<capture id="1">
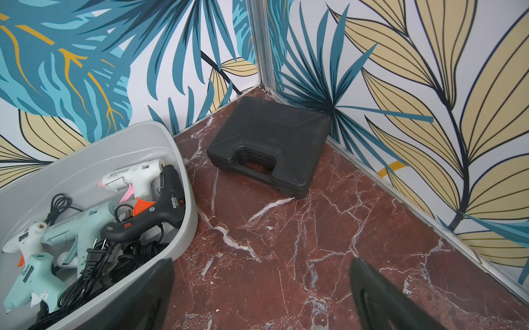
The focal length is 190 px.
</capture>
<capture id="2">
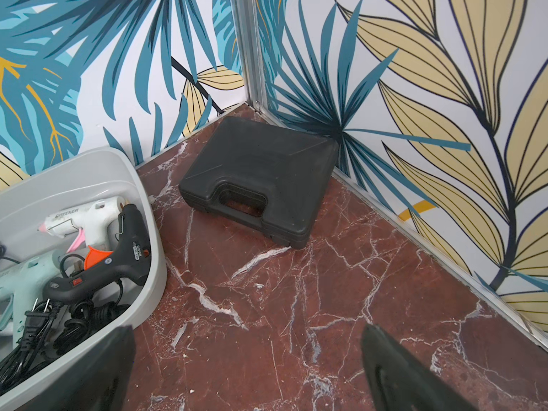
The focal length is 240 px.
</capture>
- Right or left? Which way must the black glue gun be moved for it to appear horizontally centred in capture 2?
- right
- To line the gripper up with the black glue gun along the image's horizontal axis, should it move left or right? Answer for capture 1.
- left
